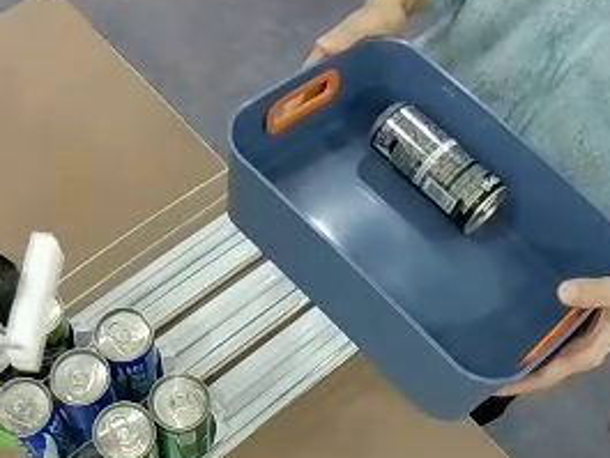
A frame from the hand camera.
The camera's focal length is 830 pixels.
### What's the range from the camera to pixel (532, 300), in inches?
It's roughly 26.6in from the lens.

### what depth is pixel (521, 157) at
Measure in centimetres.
Pixel (521, 157) sits about 65.8cm away.

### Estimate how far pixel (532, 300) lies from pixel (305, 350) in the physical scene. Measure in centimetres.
Around 26.5cm, point to point.

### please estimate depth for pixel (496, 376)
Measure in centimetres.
It's about 62.9cm away.

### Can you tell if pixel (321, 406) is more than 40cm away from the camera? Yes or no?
Yes.

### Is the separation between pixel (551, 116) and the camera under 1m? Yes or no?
Yes.

